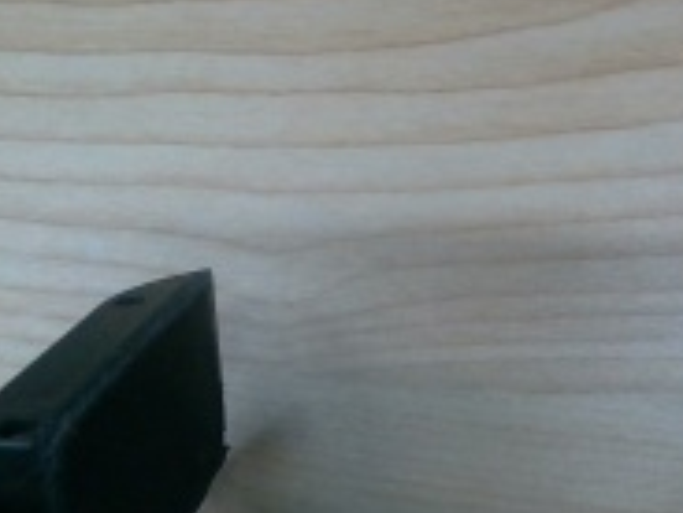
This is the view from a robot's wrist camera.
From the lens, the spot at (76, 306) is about 121 mm away.
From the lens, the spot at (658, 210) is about 113 mm away.
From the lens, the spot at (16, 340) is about 120 mm away.
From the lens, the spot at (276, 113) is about 134 mm away.
